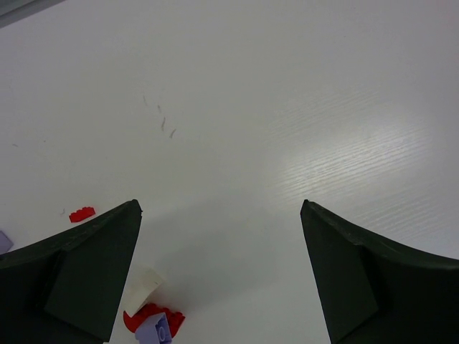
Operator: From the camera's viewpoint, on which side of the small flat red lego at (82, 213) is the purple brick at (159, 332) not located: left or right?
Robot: Left
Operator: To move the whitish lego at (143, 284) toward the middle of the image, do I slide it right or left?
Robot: Right
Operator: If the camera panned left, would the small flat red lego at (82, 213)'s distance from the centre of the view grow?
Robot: No
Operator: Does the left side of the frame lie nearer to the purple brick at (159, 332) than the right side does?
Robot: Yes
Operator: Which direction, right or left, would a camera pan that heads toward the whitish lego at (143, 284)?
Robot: Left
